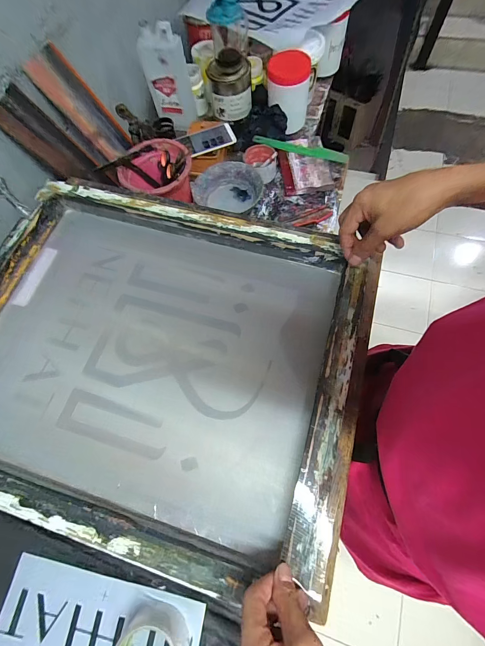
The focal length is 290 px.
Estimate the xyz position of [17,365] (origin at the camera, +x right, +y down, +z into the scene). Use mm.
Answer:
(-328, 62, 418)

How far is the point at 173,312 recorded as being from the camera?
0.450 metres

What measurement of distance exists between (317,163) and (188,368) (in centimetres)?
60.9

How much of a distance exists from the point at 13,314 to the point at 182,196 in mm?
402

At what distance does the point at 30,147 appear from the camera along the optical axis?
0.551 m

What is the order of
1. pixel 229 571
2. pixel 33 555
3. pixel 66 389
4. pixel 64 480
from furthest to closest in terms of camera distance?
pixel 33 555 > pixel 66 389 > pixel 64 480 > pixel 229 571

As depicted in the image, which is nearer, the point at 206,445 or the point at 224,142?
the point at 206,445

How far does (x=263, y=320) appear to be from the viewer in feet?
1.436

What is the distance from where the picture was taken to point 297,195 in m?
0.704

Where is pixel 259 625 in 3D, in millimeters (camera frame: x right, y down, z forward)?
(14, 242, 227)

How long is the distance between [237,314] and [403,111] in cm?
215.1

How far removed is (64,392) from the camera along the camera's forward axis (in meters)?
0.403

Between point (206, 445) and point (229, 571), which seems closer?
point (229, 571)

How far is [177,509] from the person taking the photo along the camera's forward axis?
346mm

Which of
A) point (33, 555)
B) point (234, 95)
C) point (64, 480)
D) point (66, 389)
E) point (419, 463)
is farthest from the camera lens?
point (234, 95)

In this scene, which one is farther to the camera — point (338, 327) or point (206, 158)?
point (206, 158)

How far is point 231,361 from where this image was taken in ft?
1.356

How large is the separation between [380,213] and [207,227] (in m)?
0.249

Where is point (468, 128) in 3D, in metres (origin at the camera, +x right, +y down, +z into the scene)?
(1.344, -1.161, 1.728)

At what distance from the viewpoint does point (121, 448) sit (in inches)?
14.85

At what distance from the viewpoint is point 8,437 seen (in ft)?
1.258

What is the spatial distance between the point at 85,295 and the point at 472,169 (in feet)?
1.743

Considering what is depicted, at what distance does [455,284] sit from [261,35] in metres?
1.362
